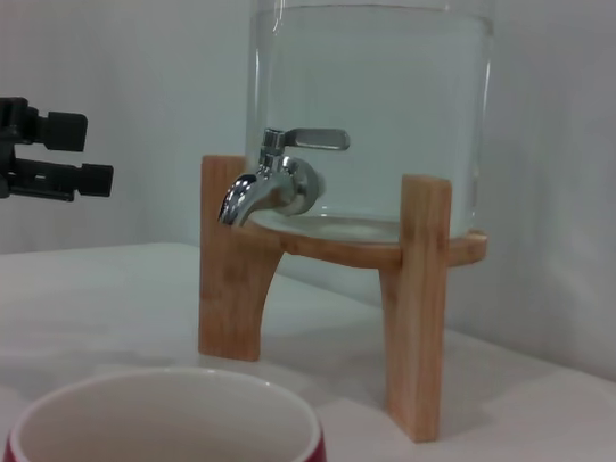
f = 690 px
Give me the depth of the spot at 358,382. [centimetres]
approximately 49.5 centimetres
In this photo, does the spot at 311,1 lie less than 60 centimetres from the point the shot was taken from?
yes
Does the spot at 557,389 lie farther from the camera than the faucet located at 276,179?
yes
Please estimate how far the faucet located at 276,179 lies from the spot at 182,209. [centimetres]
approximately 54.6 centimetres
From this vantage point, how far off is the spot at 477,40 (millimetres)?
approximately 407 millimetres
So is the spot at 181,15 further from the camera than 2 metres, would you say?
no
